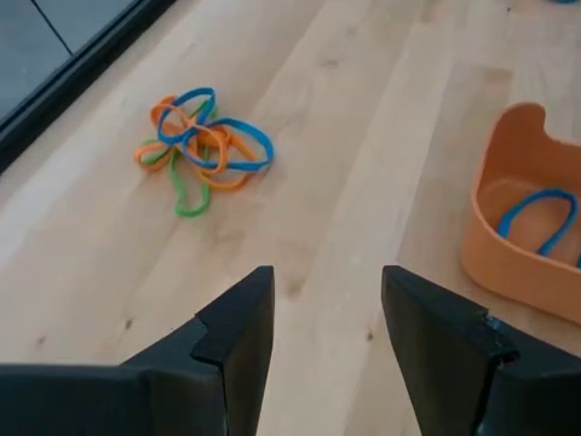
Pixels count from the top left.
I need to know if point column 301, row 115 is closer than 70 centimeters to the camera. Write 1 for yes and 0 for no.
1
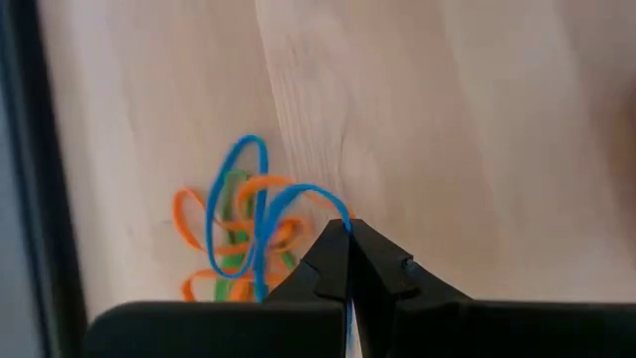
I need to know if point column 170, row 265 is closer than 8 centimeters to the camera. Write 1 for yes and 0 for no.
0
